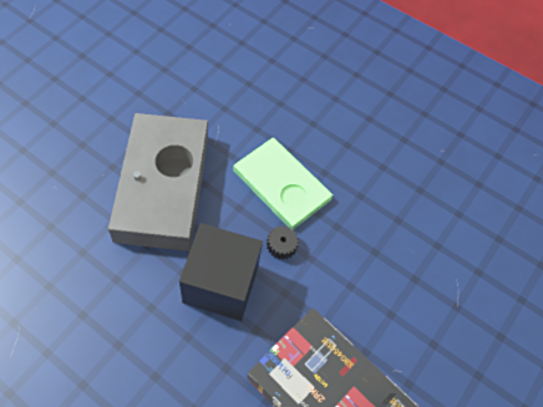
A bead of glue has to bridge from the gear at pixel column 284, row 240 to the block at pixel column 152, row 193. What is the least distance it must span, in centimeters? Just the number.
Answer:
7
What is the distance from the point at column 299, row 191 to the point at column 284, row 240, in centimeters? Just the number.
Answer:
5
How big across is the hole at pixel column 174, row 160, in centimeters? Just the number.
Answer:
3
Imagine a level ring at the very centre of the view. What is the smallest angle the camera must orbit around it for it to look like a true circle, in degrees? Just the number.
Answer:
28
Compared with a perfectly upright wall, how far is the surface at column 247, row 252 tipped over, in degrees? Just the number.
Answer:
90
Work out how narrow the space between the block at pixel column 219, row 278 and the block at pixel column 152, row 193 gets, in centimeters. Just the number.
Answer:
1
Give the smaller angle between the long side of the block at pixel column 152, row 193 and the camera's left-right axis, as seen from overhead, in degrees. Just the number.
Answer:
86
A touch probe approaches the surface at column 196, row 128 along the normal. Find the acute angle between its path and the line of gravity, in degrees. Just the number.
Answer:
0
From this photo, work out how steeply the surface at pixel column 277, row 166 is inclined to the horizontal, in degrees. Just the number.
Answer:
0
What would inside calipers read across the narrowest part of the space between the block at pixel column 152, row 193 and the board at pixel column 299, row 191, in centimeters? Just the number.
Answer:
3
